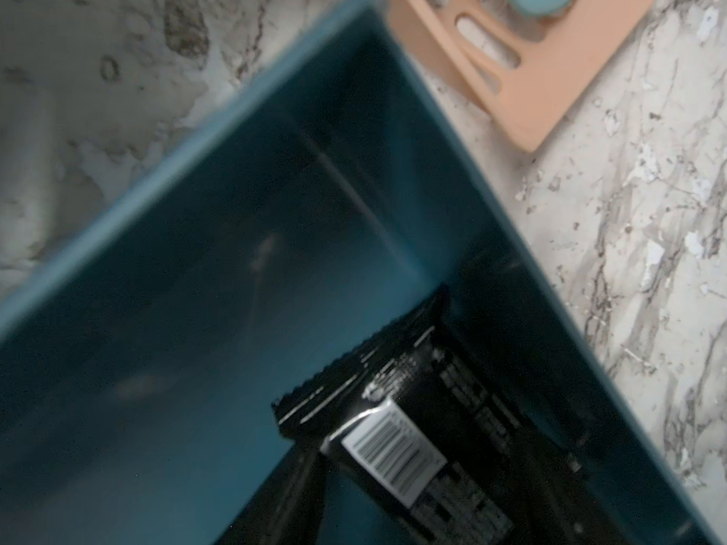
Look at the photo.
<question>Operator question: how far should I jog the arm left/right and up/down to center on the black cookie packet at 415,432? I need it in millimeters.</question>
<answer>1 millimeter right; 9 millimeters up</answer>
<question>So how far away from us is the black cookie packet at 415,432 in this picture?
A. 90 millimeters
B. 844 millimeters
C. 400 millimeters
D. 190 millimeters</question>
<answer>A.</answer>
